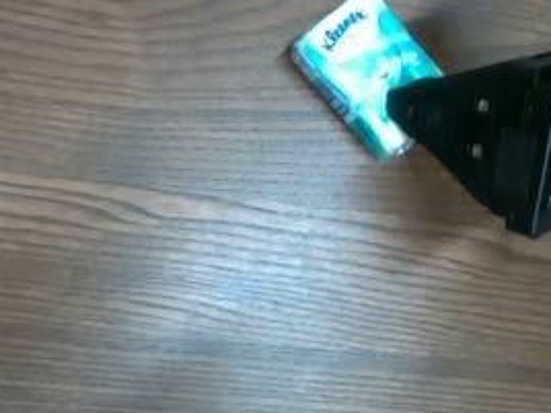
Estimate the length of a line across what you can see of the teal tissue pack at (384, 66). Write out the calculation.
Physical size: about 5.3 cm
Opposite edges: (335, 108), (414, 42)
Size in the image = sqrt((414 - 335)^2 + (108 - 42)^2) = 103 px
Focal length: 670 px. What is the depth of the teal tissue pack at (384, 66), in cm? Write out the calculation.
Distance = focal length * physical size / size in the image = 670 * 5.3 / 103 = 34.5 cm
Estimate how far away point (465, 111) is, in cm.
30.6
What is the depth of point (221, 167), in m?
0.342
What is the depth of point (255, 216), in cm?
34.3
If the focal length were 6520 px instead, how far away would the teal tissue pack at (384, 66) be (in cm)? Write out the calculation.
Distance = focal length * physical size / size in the image = 6520 * 5.3 / 103 = 335.5 cm
